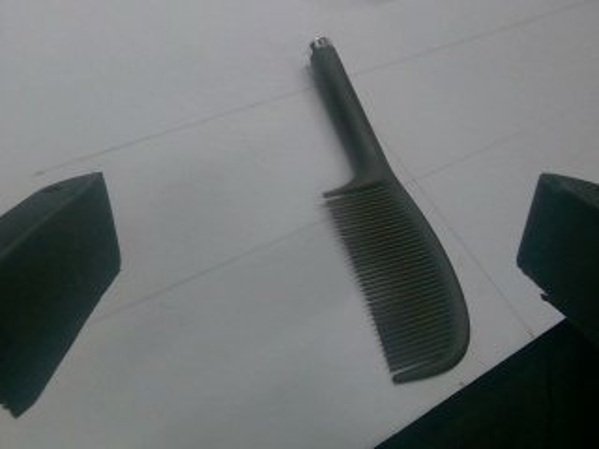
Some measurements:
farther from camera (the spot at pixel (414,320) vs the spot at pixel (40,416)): The spot at pixel (414,320)
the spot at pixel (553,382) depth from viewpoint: 20.3cm
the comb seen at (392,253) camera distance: 22.3cm
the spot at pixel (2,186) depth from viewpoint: 21.4cm
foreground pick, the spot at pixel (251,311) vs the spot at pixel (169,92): The spot at pixel (251,311)
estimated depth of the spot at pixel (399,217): 23.2cm
